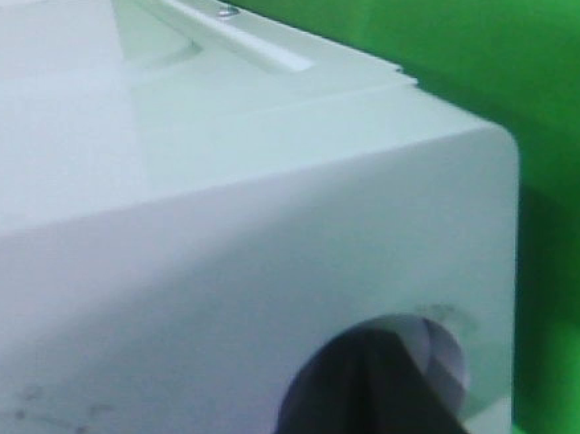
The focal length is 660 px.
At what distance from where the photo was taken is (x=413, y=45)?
0.16 meters

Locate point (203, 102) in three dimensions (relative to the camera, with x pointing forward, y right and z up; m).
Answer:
(0.130, -0.017, 0.022)

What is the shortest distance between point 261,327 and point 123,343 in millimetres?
19

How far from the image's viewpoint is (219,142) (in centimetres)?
10.7

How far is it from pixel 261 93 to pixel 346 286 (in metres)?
0.05

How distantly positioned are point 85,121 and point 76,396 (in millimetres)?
52

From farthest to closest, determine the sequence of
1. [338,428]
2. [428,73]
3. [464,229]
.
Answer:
[428,73] → [464,229] → [338,428]

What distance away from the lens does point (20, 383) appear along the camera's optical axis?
0.294 feet

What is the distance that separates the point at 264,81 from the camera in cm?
14.4

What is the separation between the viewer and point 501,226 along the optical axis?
4.32 inches

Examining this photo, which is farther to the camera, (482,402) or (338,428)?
(482,402)

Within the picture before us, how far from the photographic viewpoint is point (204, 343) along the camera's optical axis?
97 mm

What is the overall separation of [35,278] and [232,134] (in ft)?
0.13

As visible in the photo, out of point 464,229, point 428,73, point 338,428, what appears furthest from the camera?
point 428,73

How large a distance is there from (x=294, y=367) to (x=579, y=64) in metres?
0.07

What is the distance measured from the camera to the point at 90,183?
3.72 inches

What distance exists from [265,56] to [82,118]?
0.06 meters

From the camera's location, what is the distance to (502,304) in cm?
11.5

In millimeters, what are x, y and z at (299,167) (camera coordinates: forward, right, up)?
(95, 1, 7)

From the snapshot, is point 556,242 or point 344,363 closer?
point 344,363

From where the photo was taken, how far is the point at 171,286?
9.3cm

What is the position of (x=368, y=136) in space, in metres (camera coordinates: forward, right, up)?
(0.105, 0.013, 0.013)

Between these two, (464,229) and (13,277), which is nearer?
(13,277)
